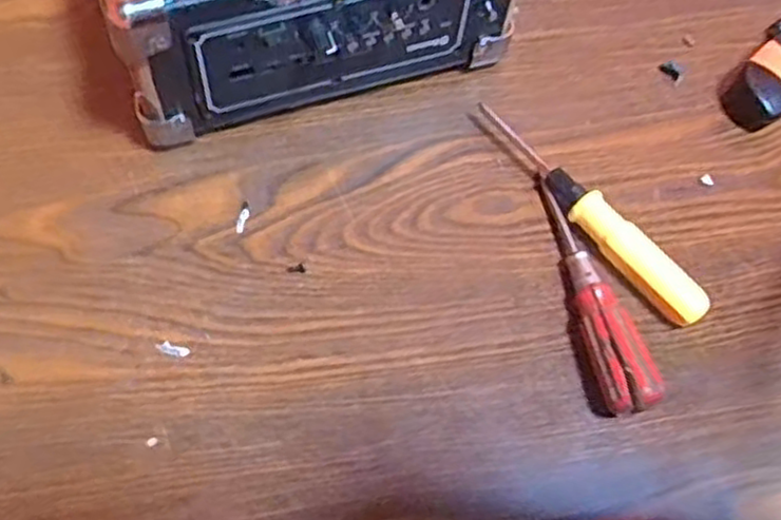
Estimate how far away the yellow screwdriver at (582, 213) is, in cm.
40.4
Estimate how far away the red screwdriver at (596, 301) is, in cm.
38.4
